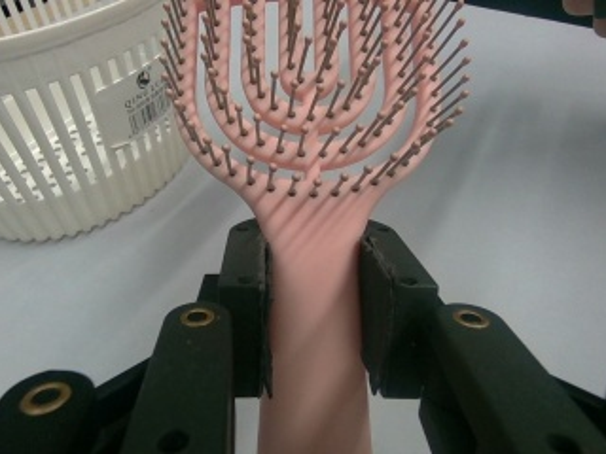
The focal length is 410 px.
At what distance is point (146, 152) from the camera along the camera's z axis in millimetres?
198

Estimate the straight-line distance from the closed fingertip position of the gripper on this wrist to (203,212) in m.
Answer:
0.122

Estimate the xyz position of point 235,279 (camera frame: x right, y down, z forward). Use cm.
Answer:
(-1.3, 1.0, 7.6)

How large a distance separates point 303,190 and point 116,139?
12.7 cm

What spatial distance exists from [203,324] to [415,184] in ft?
0.668

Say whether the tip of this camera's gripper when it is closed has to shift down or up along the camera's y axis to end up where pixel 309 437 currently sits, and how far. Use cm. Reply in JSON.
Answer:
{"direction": "down", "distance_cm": 3.7}

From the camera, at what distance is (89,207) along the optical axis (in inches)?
7.49

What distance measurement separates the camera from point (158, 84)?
7.24 inches

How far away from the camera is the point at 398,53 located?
9.0cm

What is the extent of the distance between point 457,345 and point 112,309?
15.9 centimetres

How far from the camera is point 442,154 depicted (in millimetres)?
271

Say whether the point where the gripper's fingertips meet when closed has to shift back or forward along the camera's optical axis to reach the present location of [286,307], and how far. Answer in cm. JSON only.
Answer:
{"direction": "back", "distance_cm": 2.7}

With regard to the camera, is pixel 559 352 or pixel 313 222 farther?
pixel 559 352

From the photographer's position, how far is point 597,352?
7.33 inches

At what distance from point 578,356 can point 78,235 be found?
9.44 inches

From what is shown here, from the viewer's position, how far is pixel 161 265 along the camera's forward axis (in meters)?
0.196

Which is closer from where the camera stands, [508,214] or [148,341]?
[148,341]

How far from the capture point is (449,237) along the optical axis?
22.4 centimetres

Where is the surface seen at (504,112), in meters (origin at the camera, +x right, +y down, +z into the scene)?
(0.145, -0.083, 0.307)

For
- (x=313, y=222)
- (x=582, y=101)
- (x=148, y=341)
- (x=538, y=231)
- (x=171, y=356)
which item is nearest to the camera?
(x=171, y=356)

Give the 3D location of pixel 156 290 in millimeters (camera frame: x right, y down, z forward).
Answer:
(-69, 30, 187)

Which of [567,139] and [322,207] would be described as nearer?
[322,207]

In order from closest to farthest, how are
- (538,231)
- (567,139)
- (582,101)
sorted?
(538,231) < (567,139) < (582,101)

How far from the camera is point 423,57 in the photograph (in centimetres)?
9.0

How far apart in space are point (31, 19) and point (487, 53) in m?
0.352

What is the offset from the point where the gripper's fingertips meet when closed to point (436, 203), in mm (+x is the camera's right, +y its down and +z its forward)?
(74, -21, 126)

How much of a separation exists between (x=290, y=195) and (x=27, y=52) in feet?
0.374
